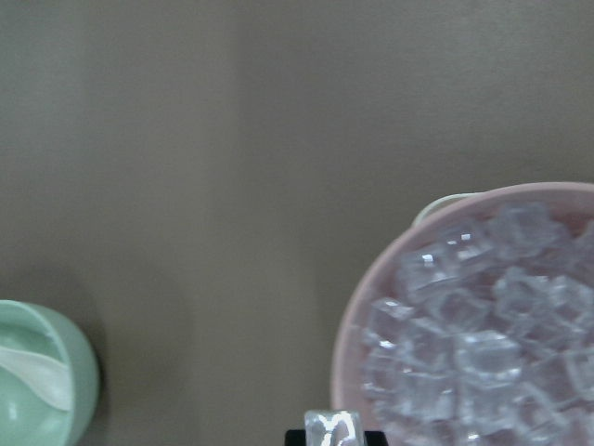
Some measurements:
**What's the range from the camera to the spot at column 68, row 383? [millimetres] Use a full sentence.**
Looking through the camera, the spot at column 68, row 383 is about 351 mm away.

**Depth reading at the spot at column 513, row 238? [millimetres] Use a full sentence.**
The distance between the lens and the spot at column 513, row 238 is 210 mm.

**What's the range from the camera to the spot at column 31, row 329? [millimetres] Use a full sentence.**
From the look of it, the spot at column 31, row 329 is 362 mm from the camera.

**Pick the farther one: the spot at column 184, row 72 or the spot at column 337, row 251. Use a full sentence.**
From the camera's viewpoint, the farther of the spot at column 184, row 72 and the spot at column 337, row 251 is the spot at column 184, row 72.

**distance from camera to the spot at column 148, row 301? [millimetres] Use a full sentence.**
From the viewpoint of this photo, the spot at column 148, row 301 is 354 mm away.

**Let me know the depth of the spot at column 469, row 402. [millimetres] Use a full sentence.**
Seen from the camera, the spot at column 469, row 402 lies at a depth of 223 mm.

